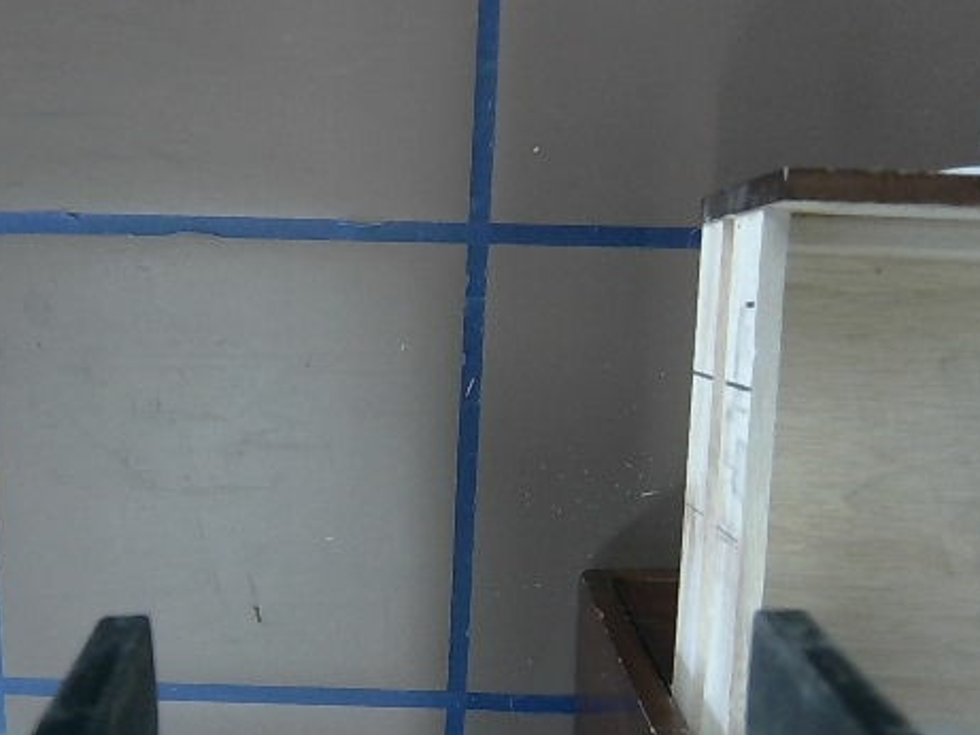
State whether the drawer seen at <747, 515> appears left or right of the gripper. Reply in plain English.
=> Looks like right.
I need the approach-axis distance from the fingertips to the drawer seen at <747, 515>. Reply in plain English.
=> I'd say 15.0 centimeters.
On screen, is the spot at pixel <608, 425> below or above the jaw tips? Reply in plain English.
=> The spot at pixel <608, 425> appears above the jaw tips in the image.
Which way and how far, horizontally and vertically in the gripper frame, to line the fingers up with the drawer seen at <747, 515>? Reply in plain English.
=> You'd move 10.0 centimeters to the right and 3.4 centimeters down.
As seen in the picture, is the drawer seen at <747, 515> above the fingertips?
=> Yes.
